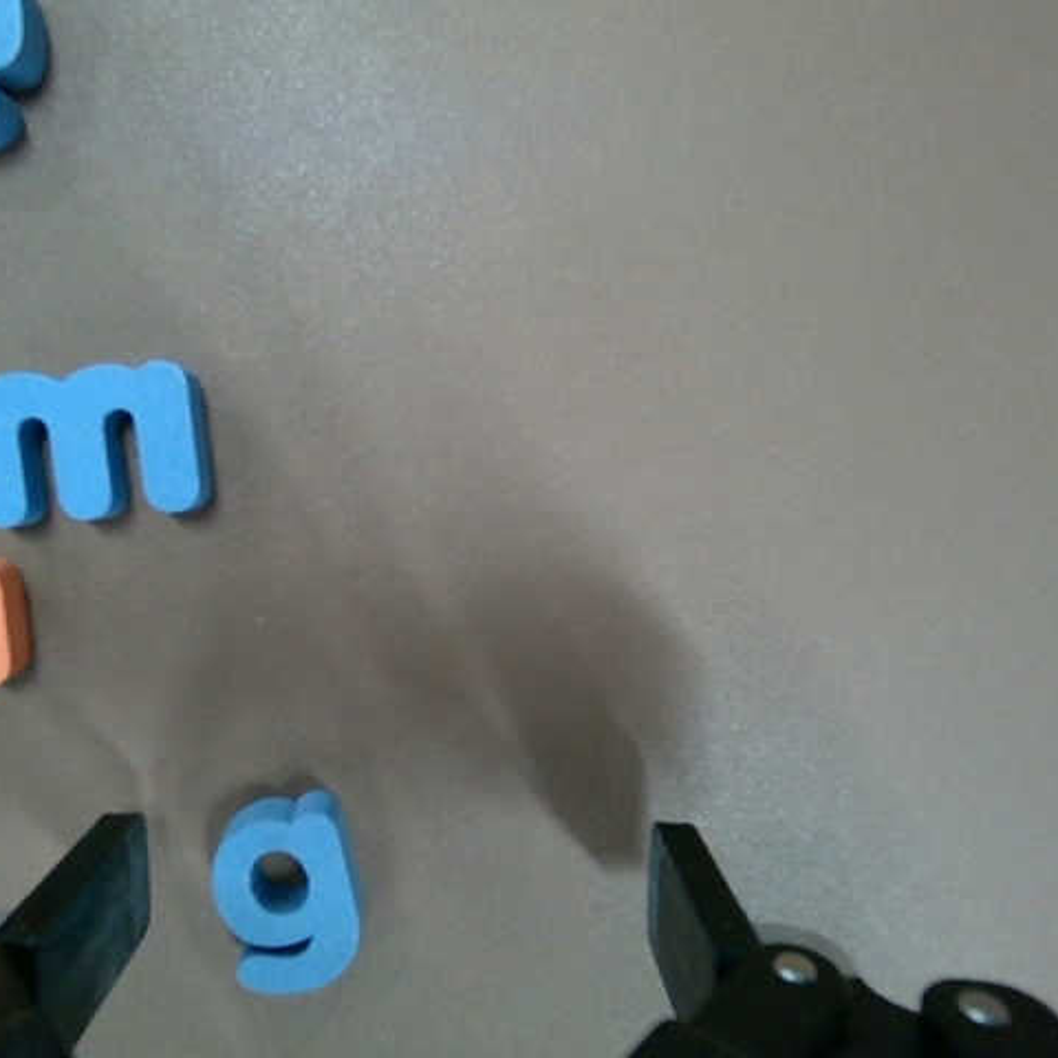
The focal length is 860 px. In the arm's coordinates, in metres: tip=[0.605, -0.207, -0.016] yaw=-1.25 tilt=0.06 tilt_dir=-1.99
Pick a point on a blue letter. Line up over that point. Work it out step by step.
Blue letter: pixel (298, 931)
Going straight down, the gripper lands at: (400, 861)
Offset right in the image ≈ -0.018 m
Offset up in the image ≈ -0.003 m
Image right, in the arm's axes = (cos(yaw), sin(yaw)) = (cos(-1.25), sin(-1.25)) = (0.315, -0.949)
Image up, in the arm's axes = (-sin(yaw), cos(yaw)) = (0.949, 0.315)
Move = offset right × image right + offset up × image up = -0.018 × (0.315, -0.949) + (-0.003) × (0.949, 0.315) = (-0.009, 0.016) m
Goal = tip + move = (0.605, -0.207) + (-0.009, 0.016) = (0.596, -0.191) m
Length of the move = √((-0.009)² + 0.016²) = 0.018 m
Lined up to begin with (within 0.02 m)? 0.018 < 0.02, so yes
